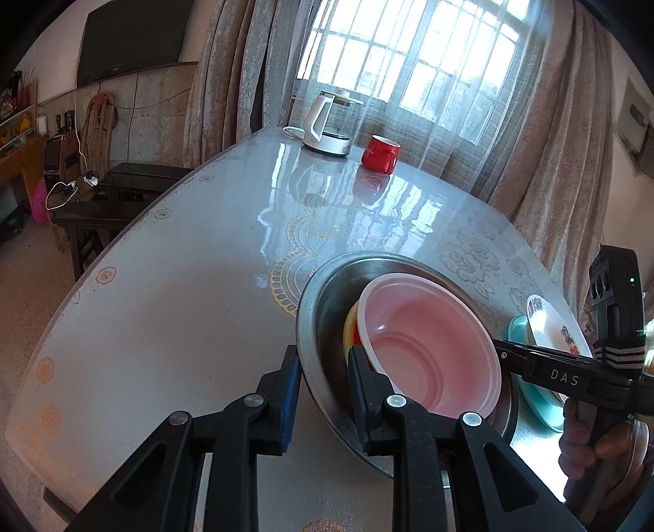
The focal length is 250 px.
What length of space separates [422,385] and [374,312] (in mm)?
69

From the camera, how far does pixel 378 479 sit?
138 millimetres

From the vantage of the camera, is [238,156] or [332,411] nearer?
[332,411]

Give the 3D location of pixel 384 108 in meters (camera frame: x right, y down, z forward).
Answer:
(0.261, -0.786, 0.887)

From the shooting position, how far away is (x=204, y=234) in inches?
10.39

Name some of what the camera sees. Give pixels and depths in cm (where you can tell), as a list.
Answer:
- translucent pink bowl [429,352]: 18.6 cm
- glass-topped table [196,287]
- wide steel basin [323,323]: 14.2 cm

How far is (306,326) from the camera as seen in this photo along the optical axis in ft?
0.410

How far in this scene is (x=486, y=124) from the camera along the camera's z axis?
80.9 cm

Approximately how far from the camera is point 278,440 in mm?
64

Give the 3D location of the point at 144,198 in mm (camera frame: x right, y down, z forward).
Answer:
(-852, -410, 902)

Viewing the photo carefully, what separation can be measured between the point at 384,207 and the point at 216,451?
45.6 centimetres

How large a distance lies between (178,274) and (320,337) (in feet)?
0.548

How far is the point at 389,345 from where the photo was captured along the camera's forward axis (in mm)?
185

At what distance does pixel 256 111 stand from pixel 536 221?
1.272m

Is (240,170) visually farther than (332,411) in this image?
Yes

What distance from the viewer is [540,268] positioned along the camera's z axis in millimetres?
562

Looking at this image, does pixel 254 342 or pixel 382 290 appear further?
pixel 254 342

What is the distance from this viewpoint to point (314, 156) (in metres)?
0.550
